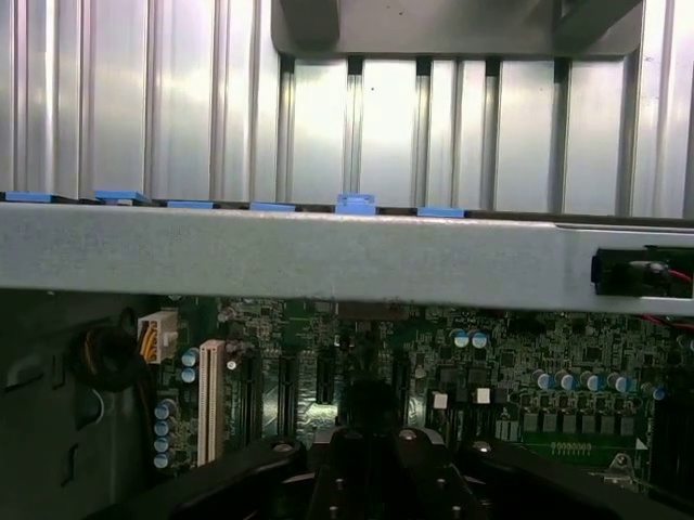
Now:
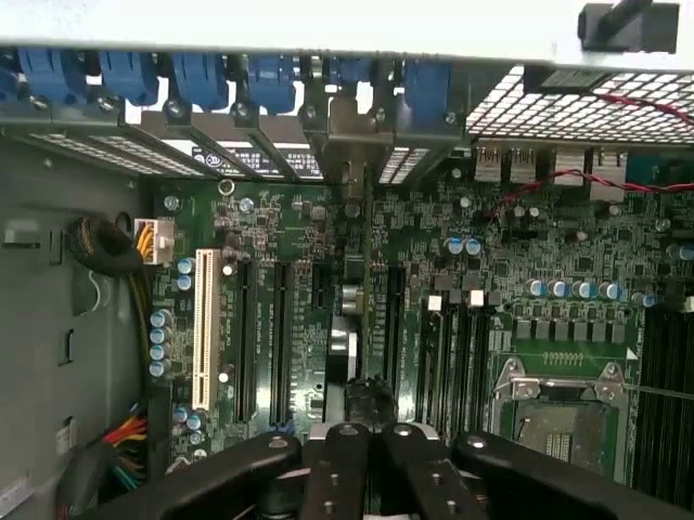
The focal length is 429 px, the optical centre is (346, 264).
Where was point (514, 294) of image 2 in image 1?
[521, 384]
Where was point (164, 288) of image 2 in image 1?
[168, 378]
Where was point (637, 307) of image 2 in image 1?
[646, 397]
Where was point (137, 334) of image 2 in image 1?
[141, 427]
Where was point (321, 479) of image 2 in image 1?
on the gripper
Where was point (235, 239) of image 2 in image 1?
[239, 330]
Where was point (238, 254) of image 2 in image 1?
[241, 345]
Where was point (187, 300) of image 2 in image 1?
[191, 392]
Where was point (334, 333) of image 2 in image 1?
hidden
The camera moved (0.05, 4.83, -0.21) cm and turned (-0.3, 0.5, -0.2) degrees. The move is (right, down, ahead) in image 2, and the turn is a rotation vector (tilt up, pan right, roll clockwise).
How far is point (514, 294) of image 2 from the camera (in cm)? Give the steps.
Same point in image 1: (521, 384)
Lens distortion: small
Corrected for the turn = (521, 384) rotated by (0.3, -0.5, 0.2) degrees = (516, 382)
Parallax in y = 382 - 294 = 88 px
Pixels from centre = 382 - 264 = 118 px
Depth = (focal length * move down - pixels from centre * move ahead) / parallax = (429 * 4.83 - 118 * (-0.21)) / 88 = (2072.07 - (-24.78)) / 88 = 2096.85 / 88 = 23.8 cm
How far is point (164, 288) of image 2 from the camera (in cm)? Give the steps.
Same point in image 1: (168, 378)
Lens distortion: small
Corrected for the turn = (168, 378) rotated by (0.3, -0.5, 0.2) degrees = (163, 375)
Parallax in y = 375 - 288 = 87 px
Pixels from centre = 375 - 264 = 111 px
Depth = (focal length * move down - pixels from centre * move ahead) / parallax = (429 * 4.83 - 111 * (-0.21)) / 87 = (2072.07 - (-23.31)) / 87 = 2095.38 / 87 = 24.1 cm
